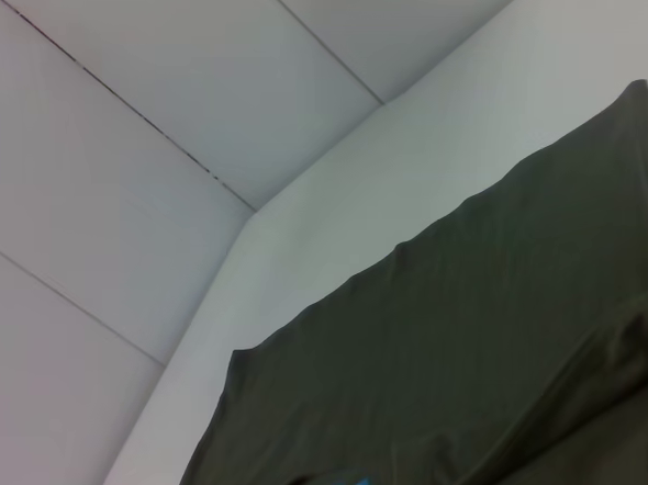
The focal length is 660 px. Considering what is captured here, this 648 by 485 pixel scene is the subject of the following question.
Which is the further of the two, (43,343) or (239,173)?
(239,173)

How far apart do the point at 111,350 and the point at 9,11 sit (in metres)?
0.631

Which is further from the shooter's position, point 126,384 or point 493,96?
point 126,384

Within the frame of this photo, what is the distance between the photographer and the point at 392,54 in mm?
1006

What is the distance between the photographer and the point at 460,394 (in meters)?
0.415

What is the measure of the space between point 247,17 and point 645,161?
764 millimetres

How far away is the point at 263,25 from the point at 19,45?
0.449 metres

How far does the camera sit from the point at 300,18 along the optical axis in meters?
1.019

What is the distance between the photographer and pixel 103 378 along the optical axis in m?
1.021

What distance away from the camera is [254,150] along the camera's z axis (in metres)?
1.235

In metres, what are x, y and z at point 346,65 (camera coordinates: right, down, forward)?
(0.036, -0.280, 1.048)

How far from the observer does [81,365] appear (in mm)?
1009

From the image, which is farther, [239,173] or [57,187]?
[239,173]

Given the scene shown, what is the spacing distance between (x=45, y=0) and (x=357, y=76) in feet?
1.829

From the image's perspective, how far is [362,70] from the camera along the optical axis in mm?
1043

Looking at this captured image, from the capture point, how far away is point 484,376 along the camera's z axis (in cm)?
40.7

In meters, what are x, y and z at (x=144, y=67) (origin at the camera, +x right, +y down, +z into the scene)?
(-0.315, -0.308, 1.184)

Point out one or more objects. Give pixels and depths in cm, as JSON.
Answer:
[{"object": "wall panels", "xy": [147, 105], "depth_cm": 124.3}]
